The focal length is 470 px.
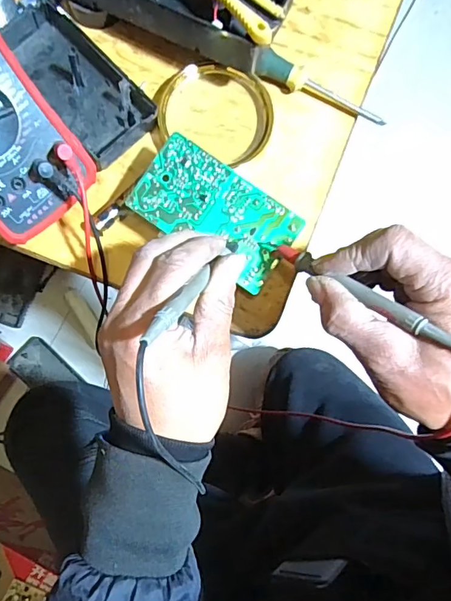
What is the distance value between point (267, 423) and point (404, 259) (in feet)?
1.70

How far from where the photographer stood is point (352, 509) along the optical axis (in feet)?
1.55

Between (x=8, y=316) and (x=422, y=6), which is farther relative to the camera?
(x=422, y=6)

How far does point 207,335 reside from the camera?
0.27m

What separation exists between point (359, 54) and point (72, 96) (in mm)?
233

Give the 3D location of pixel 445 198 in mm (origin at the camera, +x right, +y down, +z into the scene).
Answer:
(445, -202, 1048)

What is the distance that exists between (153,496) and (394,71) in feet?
3.45

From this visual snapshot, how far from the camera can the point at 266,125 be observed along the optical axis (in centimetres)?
39.4

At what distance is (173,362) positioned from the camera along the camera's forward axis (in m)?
0.26

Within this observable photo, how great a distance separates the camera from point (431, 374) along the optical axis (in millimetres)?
270

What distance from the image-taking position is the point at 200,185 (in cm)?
35.0

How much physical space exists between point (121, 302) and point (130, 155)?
6.53 inches

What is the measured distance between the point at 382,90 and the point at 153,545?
1047 millimetres

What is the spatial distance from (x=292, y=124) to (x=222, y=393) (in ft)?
0.79

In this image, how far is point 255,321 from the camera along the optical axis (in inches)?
14.77

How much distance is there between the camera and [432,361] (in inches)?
10.57

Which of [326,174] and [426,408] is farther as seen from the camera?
[326,174]

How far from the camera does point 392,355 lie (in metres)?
0.27

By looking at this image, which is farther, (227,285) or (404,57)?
(404,57)

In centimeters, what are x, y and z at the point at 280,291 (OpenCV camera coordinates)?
(4.2, -0.5, 38.0)

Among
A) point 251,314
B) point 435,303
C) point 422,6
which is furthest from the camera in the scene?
point 422,6

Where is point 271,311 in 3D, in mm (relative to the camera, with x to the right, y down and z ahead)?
(35, 10, 377)

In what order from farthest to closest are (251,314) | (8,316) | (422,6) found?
(422,6)
(8,316)
(251,314)
